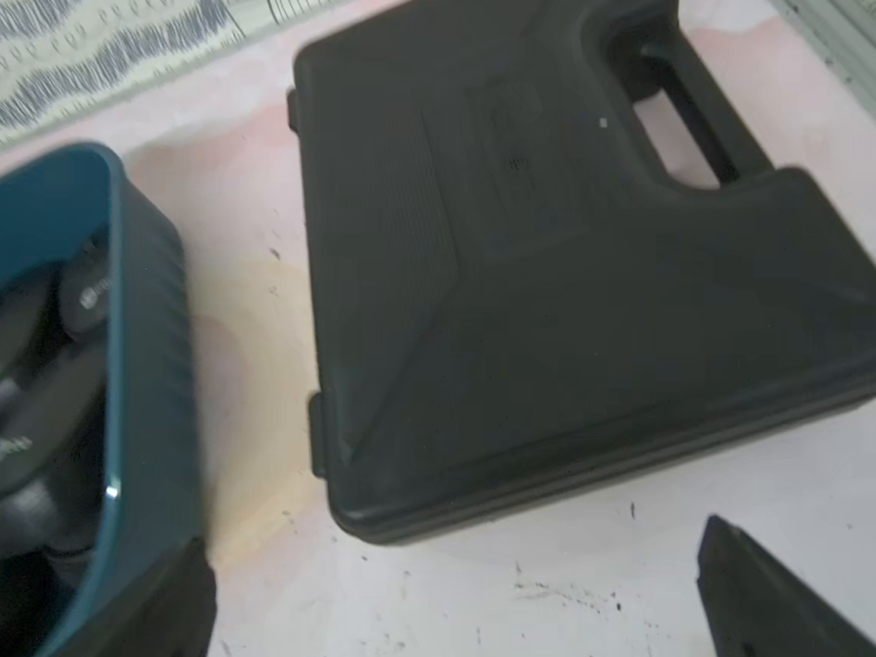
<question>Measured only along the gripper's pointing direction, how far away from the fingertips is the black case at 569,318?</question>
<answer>~8.0 centimeters</answer>
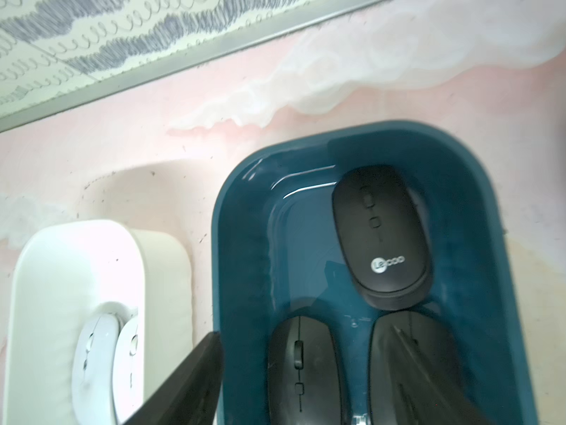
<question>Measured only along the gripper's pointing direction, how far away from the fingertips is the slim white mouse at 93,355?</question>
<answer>~8.6 centimeters</answer>
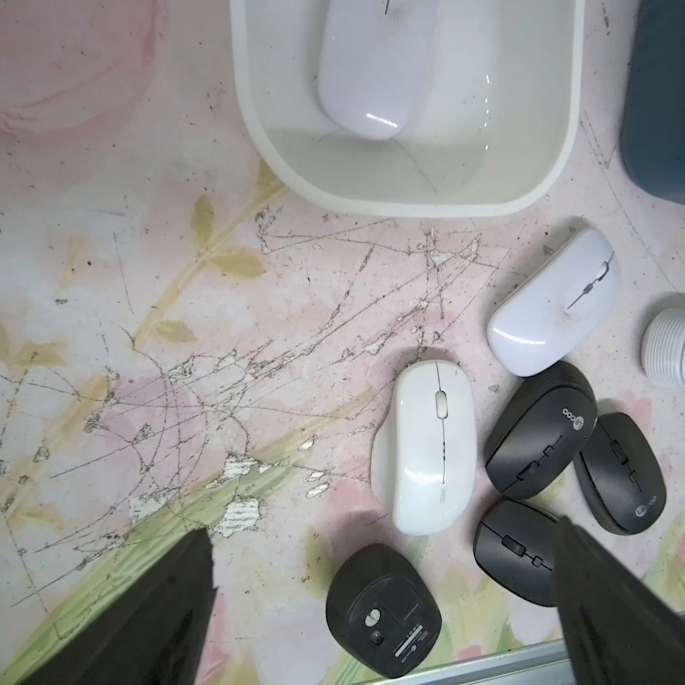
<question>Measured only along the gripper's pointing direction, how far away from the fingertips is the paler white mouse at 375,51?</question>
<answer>~17.9 centimeters</answer>
